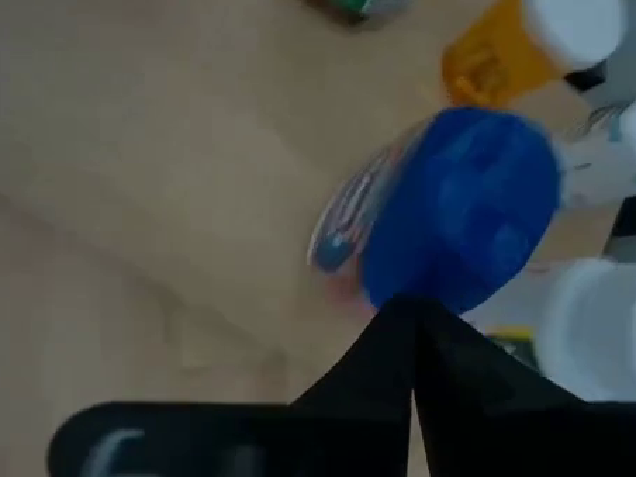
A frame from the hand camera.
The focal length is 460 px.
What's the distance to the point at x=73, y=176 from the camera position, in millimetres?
About 165 millimetres.
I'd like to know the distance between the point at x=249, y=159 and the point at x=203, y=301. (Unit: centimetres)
5.7 centimetres
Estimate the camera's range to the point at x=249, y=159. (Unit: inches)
Roughly 7.2 inches from the viewpoint.
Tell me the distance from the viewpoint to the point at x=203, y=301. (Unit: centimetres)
Maybe 17.2 centimetres.
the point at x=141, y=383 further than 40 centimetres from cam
no
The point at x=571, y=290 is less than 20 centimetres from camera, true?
yes
